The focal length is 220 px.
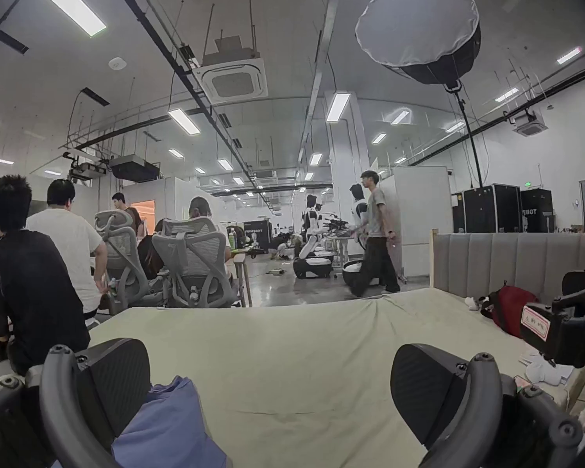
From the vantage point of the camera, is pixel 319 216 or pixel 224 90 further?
pixel 319 216

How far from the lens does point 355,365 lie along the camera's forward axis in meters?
0.595

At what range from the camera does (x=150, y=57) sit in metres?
2.955

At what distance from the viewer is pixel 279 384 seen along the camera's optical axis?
1.730 ft

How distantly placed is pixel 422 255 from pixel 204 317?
325.1 cm

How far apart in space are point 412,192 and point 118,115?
23.594ft

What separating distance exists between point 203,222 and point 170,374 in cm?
93.7

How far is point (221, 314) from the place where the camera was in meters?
1.100

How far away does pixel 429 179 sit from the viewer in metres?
3.064

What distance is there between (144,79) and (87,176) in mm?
3823

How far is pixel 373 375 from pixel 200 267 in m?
1.204

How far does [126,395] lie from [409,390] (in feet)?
0.392

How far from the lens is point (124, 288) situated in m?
1.316

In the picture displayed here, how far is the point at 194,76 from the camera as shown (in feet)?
8.212

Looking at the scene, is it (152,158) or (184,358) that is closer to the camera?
(184,358)

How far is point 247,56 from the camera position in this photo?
240.7cm

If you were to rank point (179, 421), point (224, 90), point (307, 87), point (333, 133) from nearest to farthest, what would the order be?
point (179, 421)
point (224, 90)
point (307, 87)
point (333, 133)

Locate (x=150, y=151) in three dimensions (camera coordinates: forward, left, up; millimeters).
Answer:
(5896, 4529, 2719)

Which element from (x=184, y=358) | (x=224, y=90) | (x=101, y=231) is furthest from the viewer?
(x=224, y=90)

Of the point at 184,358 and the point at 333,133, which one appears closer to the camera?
the point at 184,358

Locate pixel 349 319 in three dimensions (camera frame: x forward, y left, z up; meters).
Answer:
(0.961, -0.271, -0.392)

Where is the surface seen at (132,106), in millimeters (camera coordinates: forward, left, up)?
(4130, 4047, 3386)

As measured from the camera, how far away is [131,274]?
135.4cm
